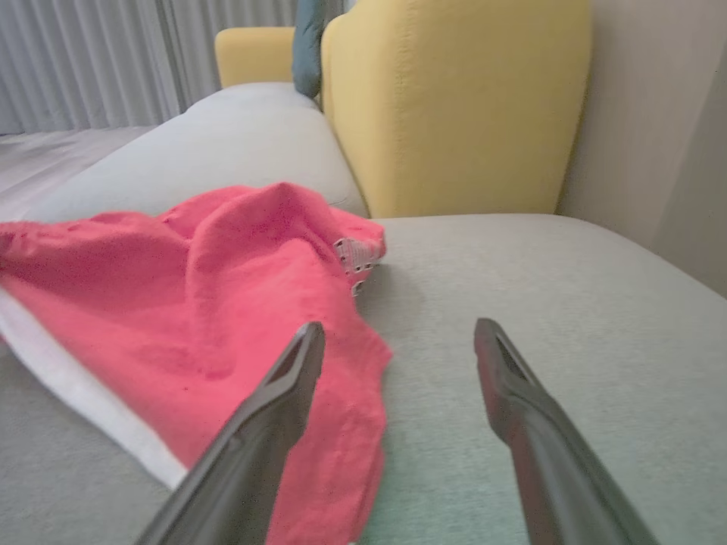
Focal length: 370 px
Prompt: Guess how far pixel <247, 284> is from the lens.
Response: roughly 0.23 m

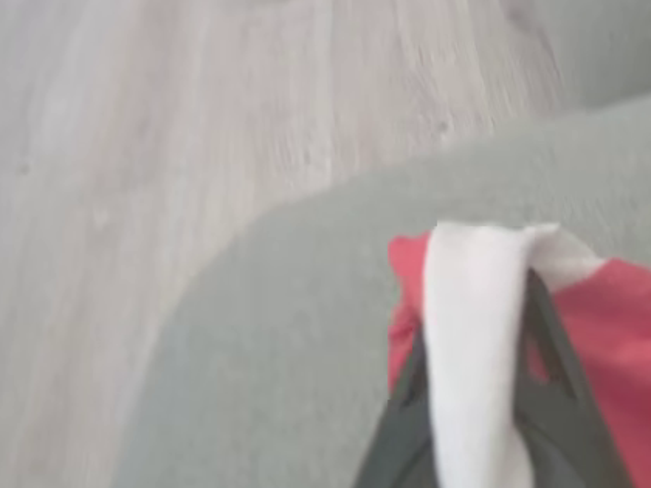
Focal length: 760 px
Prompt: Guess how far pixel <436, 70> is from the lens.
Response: roughly 0.89 m

